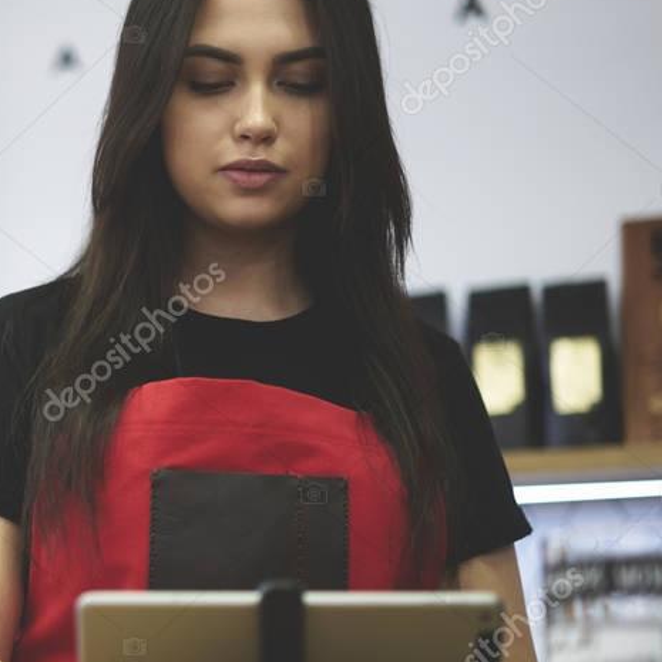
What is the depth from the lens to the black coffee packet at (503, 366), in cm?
467.1
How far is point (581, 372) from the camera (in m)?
4.613
